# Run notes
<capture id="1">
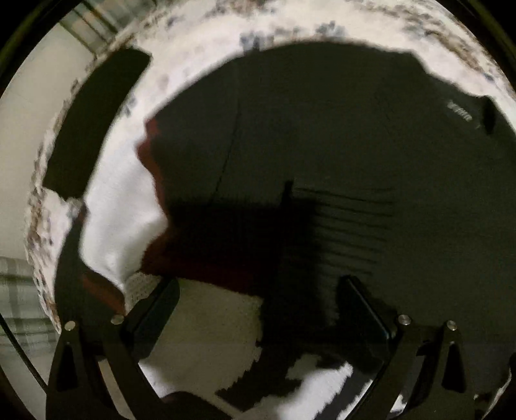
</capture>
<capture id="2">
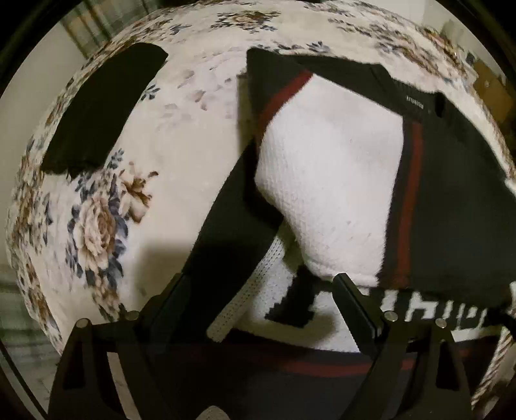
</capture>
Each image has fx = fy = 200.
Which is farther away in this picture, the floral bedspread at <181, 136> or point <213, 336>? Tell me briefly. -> The floral bedspread at <181, 136>.
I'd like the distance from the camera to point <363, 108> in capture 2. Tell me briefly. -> 167mm.
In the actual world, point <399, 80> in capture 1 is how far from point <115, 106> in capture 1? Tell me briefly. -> I get 373mm.
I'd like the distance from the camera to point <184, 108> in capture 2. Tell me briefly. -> 228mm from the camera.
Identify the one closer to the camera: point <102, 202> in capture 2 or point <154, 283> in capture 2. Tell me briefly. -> Point <154, 283> in capture 2 sits closer.
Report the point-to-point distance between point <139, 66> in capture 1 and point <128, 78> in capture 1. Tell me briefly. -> It's about 33mm.
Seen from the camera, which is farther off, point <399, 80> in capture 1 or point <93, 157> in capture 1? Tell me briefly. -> Point <93, 157> in capture 1 is deeper.
